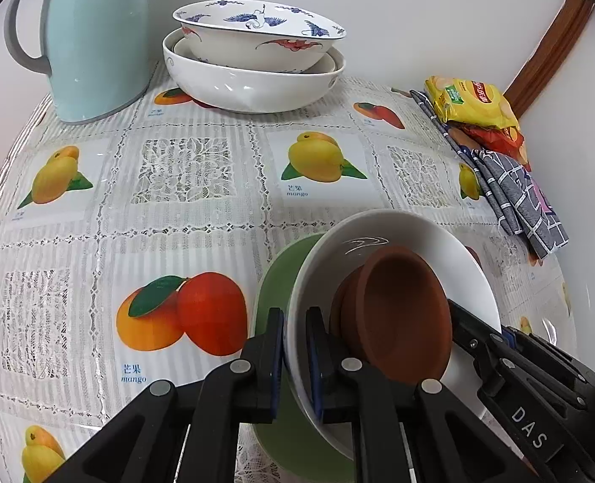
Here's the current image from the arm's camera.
**Question:** What's the camera's distance to pixel column 368, row 84 in centimeters? A rough figure will do. Digits only.
**Answer:** 37

**Question:** What's the camera's distance to pixel column 80, row 246 in centimeters? A rough figure will do. Digits only.
**Answer:** 14

**Question:** What's the camera's distance to pixel column 222, row 243 in centimeters? A rough figure will do. Digits only.
**Answer:** 17

**Question:** What's the camera's distance to pixel column 101, row 206 in centimeters? A rough figure will do. Digits only.
**Answer:** 15

**Question:** What's the camera's distance to pixel column 479, row 88 in centimeters? A rough figure will do. Digits only.
**Answer:** 33

**Question:** What's the camera's distance to pixel column 97, row 96 in centimeters? A rough figure will do. Digits only.
**Answer:** 17

**Question:** How far off is pixel column 476, row 108 from whoever took this picture in centimeters? A rough figure will do. Digits only.
**Answer:** 33

